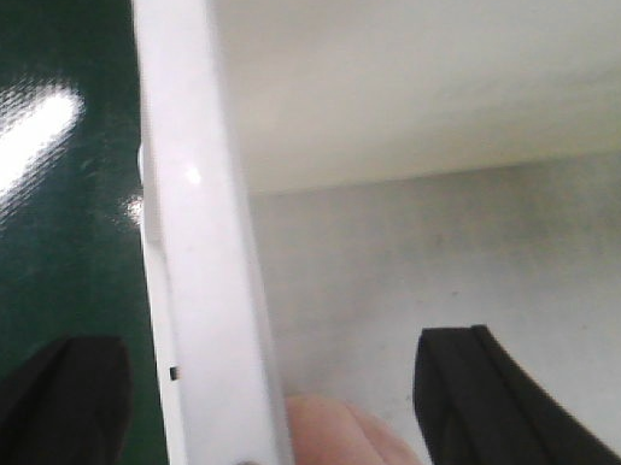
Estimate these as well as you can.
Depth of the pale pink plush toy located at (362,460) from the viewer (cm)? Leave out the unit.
25.6
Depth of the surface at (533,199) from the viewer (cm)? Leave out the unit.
38.6
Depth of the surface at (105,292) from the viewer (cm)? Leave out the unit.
32.7
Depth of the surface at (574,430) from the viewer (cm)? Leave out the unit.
8.6
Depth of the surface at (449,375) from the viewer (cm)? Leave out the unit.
9.9
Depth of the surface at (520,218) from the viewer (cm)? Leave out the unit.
38.0
